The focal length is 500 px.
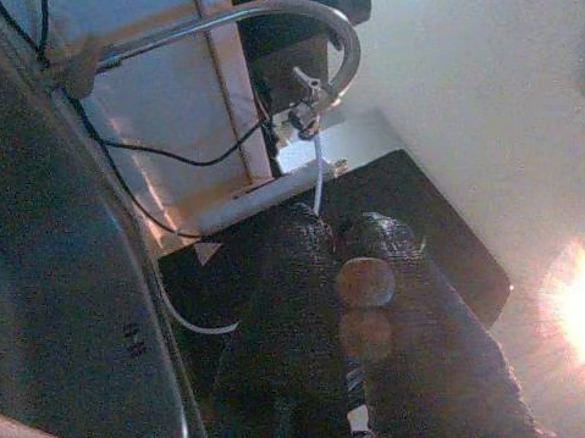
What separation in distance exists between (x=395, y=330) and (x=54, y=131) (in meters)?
0.530

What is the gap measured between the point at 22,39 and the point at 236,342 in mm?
545

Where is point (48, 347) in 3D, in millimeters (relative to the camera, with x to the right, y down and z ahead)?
(-284, 149, 578)

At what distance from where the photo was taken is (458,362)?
0.064 meters

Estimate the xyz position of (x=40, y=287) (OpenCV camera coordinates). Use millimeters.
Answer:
(-303, 82, 594)

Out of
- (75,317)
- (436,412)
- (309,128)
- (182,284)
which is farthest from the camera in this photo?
(182,284)

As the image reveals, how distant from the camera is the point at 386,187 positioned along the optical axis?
29.24 inches

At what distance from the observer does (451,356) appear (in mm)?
64

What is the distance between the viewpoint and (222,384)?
0.064 meters

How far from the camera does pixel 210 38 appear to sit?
23.44 inches

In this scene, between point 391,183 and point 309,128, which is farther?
point 391,183

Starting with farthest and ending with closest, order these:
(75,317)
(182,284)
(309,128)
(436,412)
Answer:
(182,284) > (75,317) > (309,128) > (436,412)

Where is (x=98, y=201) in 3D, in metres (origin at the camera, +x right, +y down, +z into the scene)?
(-0.237, -0.021, 0.601)

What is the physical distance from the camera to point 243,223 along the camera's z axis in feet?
2.438

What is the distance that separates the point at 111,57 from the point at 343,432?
54.3 centimetres

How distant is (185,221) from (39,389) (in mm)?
310

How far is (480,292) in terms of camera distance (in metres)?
0.678

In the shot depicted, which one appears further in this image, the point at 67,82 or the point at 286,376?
the point at 67,82

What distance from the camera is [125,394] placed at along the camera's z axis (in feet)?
1.827

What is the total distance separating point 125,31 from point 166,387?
40.5 centimetres

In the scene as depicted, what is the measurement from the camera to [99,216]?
607 mm

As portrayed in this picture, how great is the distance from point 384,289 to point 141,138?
2.230 ft

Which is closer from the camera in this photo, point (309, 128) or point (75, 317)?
point (309, 128)
